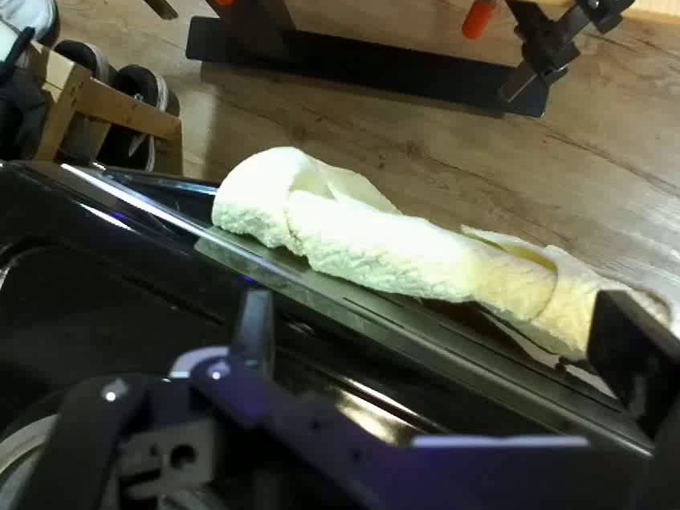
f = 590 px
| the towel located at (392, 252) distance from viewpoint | 333 millimetres |
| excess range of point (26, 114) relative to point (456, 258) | 357 millimetres |
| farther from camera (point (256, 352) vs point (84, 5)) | Point (84, 5) |
